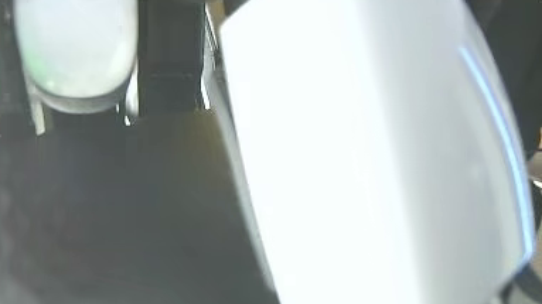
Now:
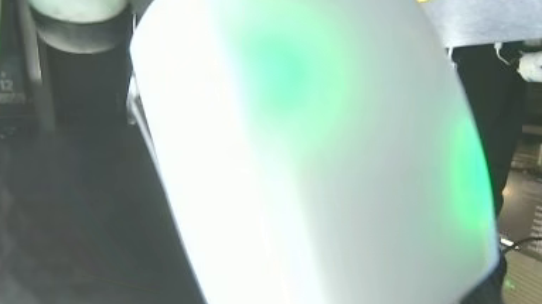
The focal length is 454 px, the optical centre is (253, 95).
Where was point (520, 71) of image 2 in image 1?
out of view
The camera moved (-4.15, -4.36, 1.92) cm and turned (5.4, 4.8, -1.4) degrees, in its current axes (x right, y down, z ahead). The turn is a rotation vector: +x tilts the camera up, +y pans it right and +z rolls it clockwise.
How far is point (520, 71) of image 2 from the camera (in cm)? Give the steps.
Same point in image 1: out of view, so can't triangulate
Depth by eye ≈ 95.4 cm
